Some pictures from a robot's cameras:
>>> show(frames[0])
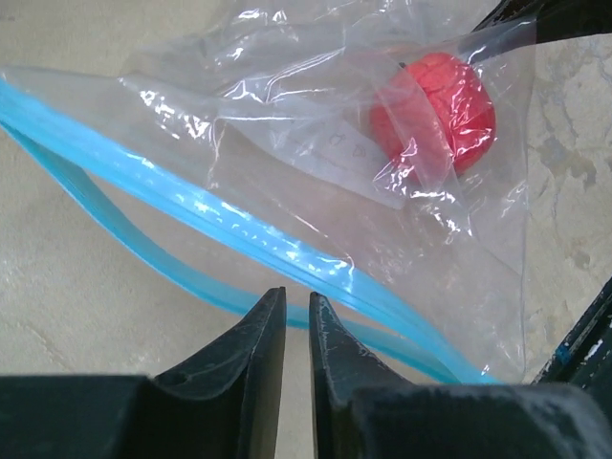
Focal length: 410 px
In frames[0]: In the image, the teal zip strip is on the left.
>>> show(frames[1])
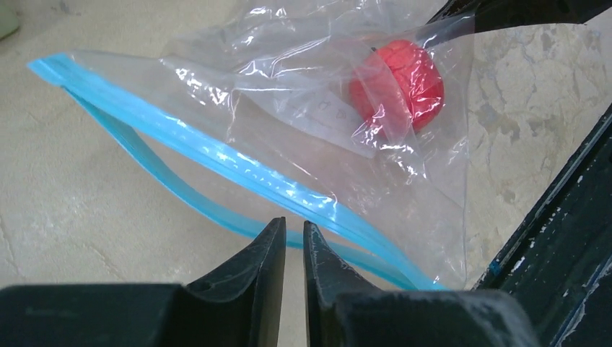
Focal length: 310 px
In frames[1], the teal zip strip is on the left.
